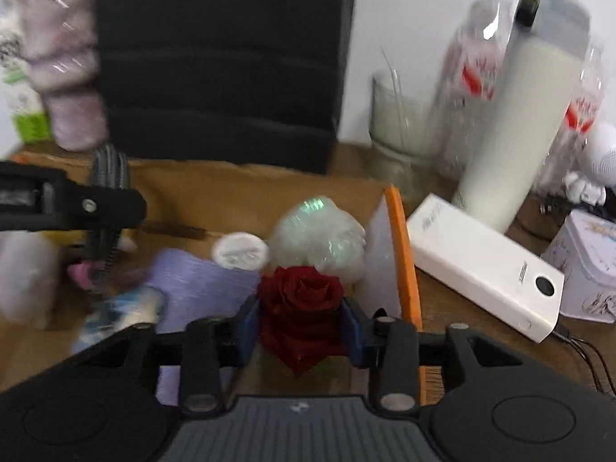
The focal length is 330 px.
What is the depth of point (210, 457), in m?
0.04
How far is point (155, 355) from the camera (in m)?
0.08
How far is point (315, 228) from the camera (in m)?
0.20
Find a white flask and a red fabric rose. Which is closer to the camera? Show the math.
White flask: pixel (541, 69), depth ≈ 17.2 cm
Red fabric rose: pixel (301, 299), depth ≈ 12.4 cm
Comparison: 12.4 < 17.2
Answer: red fabric rose
